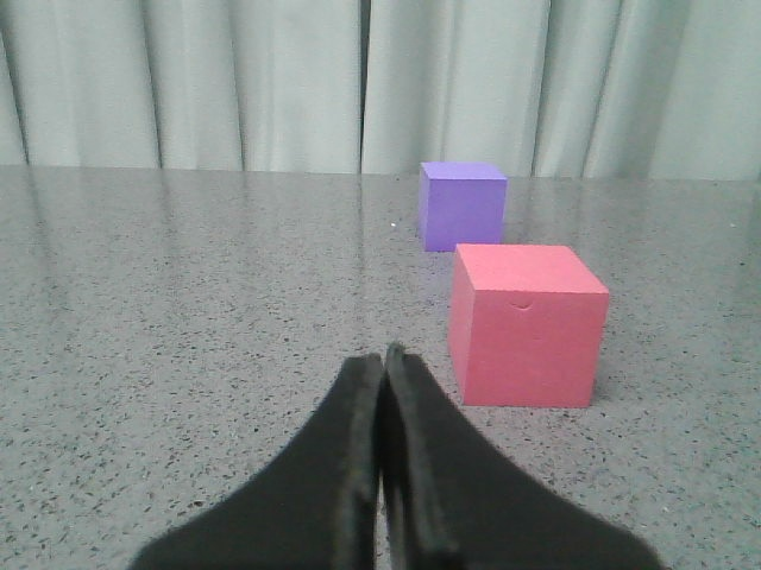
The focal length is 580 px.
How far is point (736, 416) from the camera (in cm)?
27.1
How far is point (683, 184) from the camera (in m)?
0.699
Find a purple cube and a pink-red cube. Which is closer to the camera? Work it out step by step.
Purple cube: at (460, 210), depth ≈ 45.3 cm
Pink-red cube: at (529, 305), depth ≈ 25.3 cm
Compare the depths: 25.3 < 45.3
Closer to the camera: pink-red cube
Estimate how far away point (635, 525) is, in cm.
20.7
